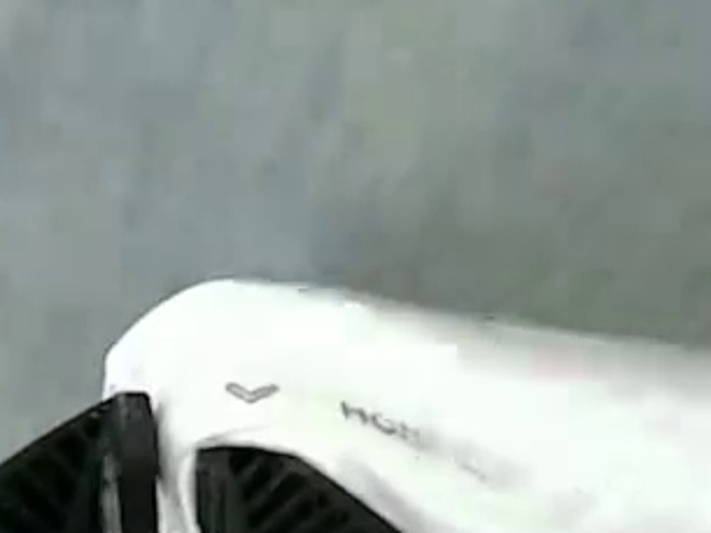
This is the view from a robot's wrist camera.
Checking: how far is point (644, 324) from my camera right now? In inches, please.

~9.7 inches

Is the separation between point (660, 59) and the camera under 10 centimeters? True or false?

false

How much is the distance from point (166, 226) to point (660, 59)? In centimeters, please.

~11.5 centimeters

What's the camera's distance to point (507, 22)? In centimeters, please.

~23.6 centimeters

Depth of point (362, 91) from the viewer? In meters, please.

~0.229 meters

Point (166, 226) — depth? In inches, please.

~8.7 inches

